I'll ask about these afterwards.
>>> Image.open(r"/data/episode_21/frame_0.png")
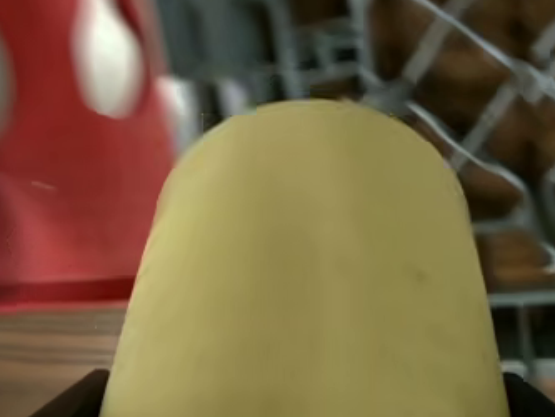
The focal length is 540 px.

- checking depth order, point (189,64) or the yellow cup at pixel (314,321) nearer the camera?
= yellow cup at pixel (314,321)
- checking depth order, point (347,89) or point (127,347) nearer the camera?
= point (127,347)
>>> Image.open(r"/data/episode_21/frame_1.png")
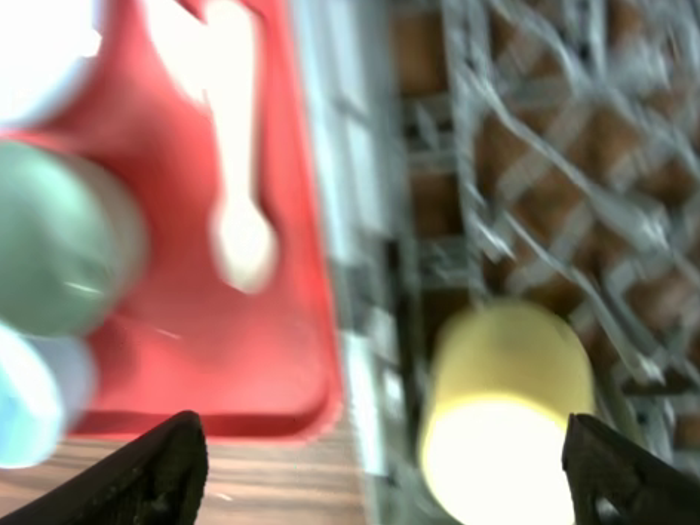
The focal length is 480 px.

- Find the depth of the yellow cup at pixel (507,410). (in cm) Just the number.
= 17.5
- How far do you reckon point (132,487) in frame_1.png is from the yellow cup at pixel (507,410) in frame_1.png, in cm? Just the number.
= 13.9
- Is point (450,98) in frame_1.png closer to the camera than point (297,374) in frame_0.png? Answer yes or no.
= No.
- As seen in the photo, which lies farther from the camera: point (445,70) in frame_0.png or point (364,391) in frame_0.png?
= point (445,70) in frame_0.png
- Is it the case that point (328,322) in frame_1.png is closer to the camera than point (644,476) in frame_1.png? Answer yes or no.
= No.
